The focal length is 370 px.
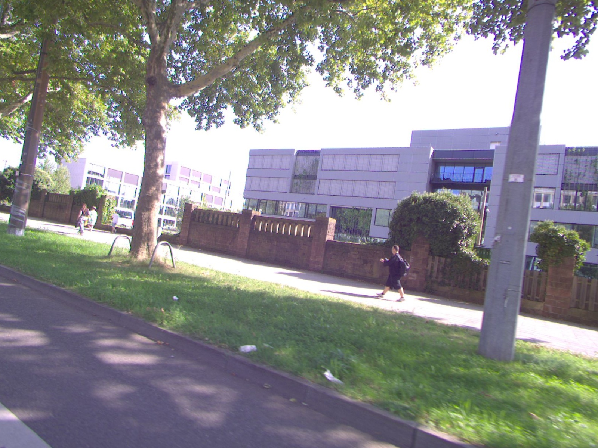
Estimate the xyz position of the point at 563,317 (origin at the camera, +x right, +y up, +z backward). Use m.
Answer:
(8.73, -2.99, -11.88)

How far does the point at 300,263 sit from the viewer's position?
17.8 m

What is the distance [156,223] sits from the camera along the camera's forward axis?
10.5 metres

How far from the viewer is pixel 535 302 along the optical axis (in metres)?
12.3

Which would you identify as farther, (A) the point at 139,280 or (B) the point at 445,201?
(B) the point at 445,201

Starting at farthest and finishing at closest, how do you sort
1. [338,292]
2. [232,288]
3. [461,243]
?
[461,243]
[338,292]
[232,288]

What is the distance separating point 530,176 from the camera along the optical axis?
5.68 metres

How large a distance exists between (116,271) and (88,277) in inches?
54.1

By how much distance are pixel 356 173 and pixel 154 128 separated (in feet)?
151

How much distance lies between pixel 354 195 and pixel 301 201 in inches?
366

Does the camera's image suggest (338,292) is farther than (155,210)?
Yes

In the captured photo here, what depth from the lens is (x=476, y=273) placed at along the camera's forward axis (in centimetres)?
1345

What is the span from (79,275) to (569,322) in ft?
45.8

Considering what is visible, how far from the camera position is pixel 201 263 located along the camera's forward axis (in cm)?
1461

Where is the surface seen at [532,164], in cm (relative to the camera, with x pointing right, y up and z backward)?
(364, 90, -568)

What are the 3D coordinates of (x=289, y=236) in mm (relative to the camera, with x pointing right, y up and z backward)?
(-433, -602, -18329)

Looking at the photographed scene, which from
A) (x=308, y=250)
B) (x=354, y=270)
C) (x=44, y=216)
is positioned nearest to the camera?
(x=354, y=270)

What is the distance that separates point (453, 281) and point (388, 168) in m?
40.1

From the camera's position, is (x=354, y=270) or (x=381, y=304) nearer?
(x=381, y=304)

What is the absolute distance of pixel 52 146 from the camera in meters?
33.8

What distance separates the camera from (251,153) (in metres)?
66.6

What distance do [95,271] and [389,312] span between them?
22.2ft

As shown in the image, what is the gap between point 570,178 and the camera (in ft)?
134
